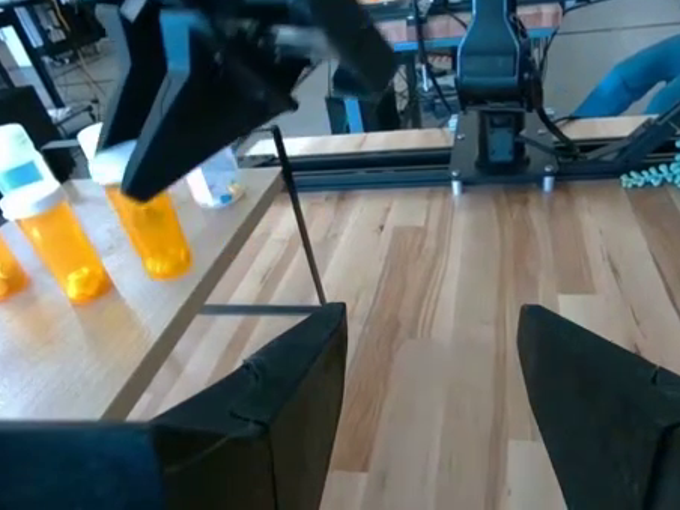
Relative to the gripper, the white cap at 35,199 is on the left.
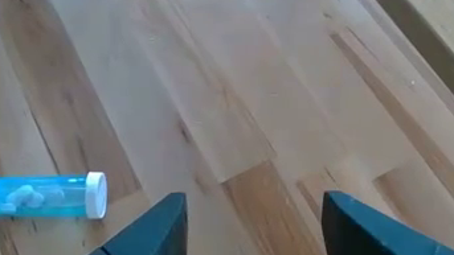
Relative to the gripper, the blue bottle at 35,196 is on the left.
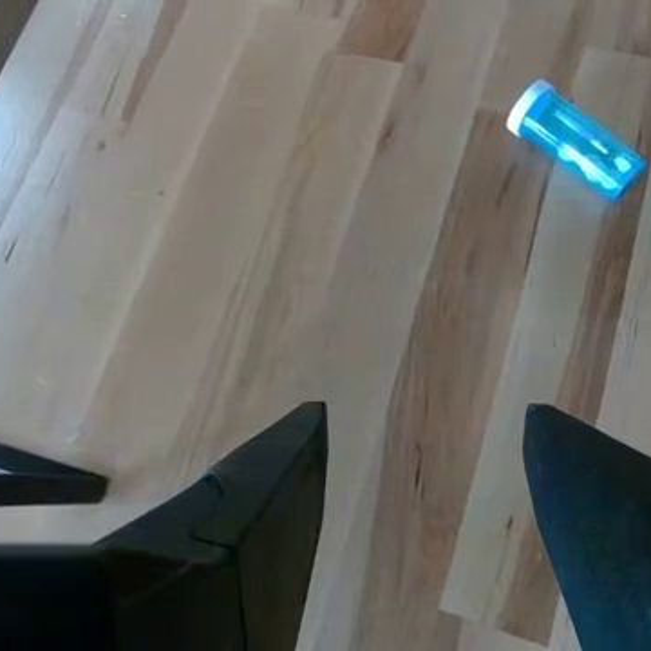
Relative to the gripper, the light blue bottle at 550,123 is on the right.
